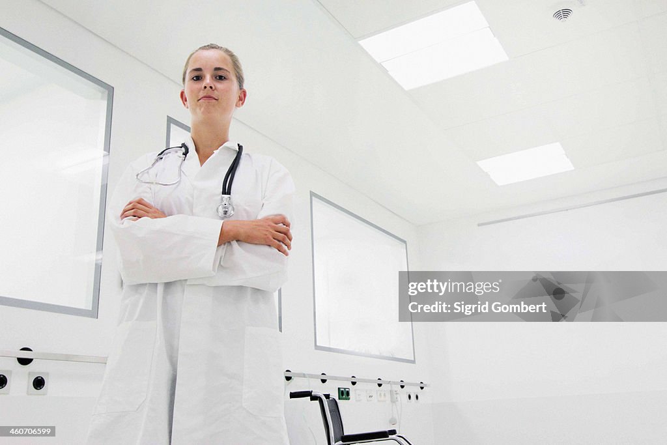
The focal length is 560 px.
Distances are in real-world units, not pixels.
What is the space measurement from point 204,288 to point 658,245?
545 cm

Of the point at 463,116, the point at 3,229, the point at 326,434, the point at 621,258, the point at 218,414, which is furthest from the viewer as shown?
the point at 621,258

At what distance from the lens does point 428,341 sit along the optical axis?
6.32 metres

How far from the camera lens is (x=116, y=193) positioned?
4.45 feet

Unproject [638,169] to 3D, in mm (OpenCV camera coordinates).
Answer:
(2921, -511, 5398)

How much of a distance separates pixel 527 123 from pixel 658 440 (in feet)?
10.1

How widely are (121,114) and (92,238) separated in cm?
72

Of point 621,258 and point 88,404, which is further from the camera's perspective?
point 621,258

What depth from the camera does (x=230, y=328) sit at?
1.17 m

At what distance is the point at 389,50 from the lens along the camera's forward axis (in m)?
3.42

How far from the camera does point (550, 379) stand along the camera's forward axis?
561cm

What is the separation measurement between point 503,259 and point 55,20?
485cm

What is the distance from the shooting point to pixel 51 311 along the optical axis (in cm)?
247

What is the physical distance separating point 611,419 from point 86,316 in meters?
4.74

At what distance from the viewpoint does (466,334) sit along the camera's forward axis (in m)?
6.12

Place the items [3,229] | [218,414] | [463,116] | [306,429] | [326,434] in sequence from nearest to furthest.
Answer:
[218,414] → [3,229] → [326,434] → [306,429] → [463,116]

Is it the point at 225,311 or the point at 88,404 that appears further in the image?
the point at 88,404

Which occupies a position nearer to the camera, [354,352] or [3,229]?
[3,229]

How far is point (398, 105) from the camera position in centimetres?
403

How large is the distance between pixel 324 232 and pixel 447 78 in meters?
1.72

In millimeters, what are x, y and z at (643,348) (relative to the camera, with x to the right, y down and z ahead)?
(2909, 1181, 5297)

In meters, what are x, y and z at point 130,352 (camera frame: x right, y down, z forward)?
(-0.40, 0.26, 1.11)

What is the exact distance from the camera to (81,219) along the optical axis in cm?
279
